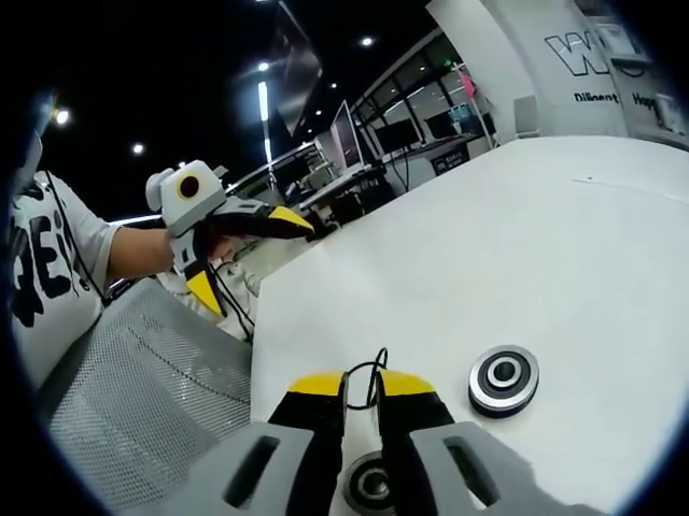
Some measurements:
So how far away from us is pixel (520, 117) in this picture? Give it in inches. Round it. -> 55 in
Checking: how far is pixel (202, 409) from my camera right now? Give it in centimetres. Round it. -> 15 cm
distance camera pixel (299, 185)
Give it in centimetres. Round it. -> 359 cm
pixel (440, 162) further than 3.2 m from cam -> no
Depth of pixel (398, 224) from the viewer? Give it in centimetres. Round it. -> 44 cm
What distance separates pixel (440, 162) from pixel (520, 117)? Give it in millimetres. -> 1025 mm
